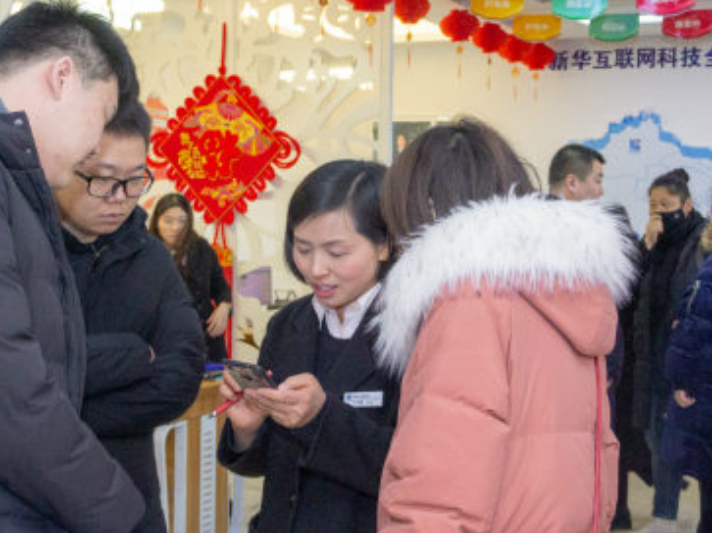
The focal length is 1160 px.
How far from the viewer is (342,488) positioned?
7.18 ft

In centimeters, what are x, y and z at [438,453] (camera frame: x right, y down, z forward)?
(12, 28, 173)

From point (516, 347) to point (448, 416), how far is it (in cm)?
16

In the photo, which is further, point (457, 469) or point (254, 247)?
point (254, 247)

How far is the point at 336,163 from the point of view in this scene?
225cm

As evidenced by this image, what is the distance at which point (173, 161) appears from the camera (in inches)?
316

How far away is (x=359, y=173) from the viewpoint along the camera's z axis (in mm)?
2251

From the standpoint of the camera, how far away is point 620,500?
19.5ft

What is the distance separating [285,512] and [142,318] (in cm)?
52

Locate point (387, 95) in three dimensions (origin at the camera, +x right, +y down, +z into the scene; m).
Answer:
(0.22, -1.18, 8.00)

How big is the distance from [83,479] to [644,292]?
450cm

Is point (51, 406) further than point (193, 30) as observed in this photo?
No

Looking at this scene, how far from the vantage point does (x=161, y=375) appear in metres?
2.33

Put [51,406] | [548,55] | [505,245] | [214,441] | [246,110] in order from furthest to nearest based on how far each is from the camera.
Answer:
[548,55], [246,110], [214,441], [505,245], [51,406]

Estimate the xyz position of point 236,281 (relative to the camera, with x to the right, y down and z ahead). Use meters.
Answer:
(-0.87, 0.11, 8.47)

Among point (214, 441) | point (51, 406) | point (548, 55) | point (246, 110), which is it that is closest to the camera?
point (51, 406)

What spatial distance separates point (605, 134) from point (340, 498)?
9.92 meters

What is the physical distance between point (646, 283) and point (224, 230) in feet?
11.3

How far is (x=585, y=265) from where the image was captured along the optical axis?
72.3 inches

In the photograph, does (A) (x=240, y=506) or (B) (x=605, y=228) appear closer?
(B) (x=605, y=228)

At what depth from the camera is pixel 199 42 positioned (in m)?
8.33

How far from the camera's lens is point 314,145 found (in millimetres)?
7982

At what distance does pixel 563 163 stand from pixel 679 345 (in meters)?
0.93
